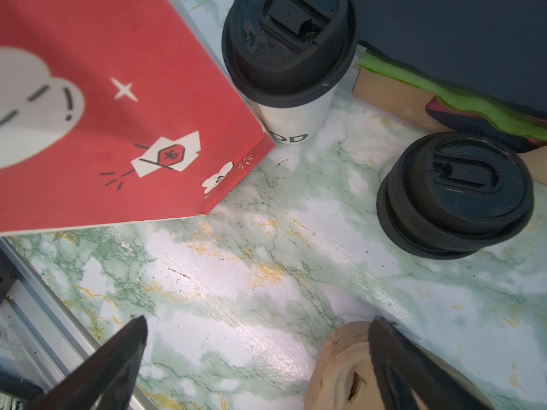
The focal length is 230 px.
Prompt: Ignoring left-right and up-down, how far ahead of the fingers along the tool axis is the paper bag near (x=51, y=117)?
(A) 0.031 meters (B) 0.016 meters
Response: (B)

Prompt: Give me the depth of the takeout coffee near (x=291, y=71).
(A) 0.131 meters (B) 0.254 meters (C) 0.492 meters
Response: (A)

Prompt: Test item: indicate whether the takeout coffee near (x=291, y=71) is located left or right of the gripper.
(A) left (B) right
Response: (B)

Prompt: Is the cup carrier near (x=343, y=369) within a radius of 0.052 meters around the gripper fingertips?
(A) Yes (B) No
Response: (B)

Prompt: Must the end effector translate rightward to align with the paper bag near (x=51, y=117)?
(A) Yes (B) No
Response: (B)

Prompt: In the robot's wrist image, does the tool tip move up or down to aim at the paper bag near (x=51, y=117)?
(A) up (B) down
Response: (A)

